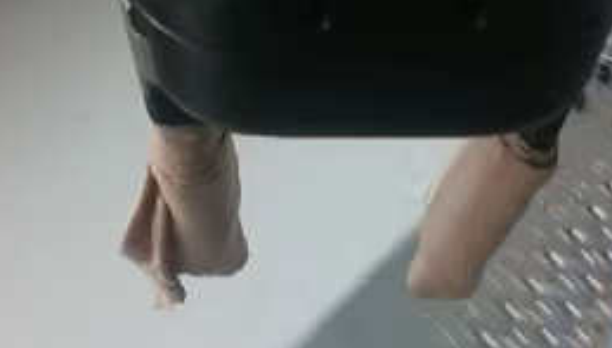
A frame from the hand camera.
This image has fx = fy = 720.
(1) Please report the distance between the lens and the surface at <554, 185>. No need to be exact. Spell it out.
Solution: Thirty-nine centimetres
(2) Estimate, in the real 3D scene, the distance from the surface at <556, 221> to the surface at <610, 237>. No need to be exact. Spell it out.
Solution: Three centimetres
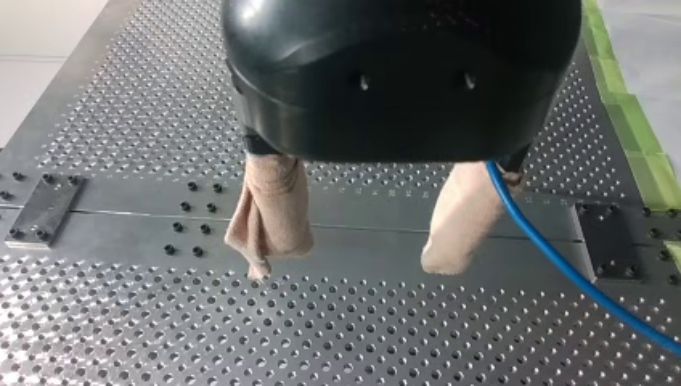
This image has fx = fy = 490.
(3) Please report the distance between the lens and the surface at <256, 356>. No need to be exact. Spell it out.
Solution: Forty-five centimetres
(4) Estimate, in the real 3D scene, the distance from the surface at <256, 356> to the surface at <289, 304>. No need to be exact. Spell it out.
Solution: Six centimetres
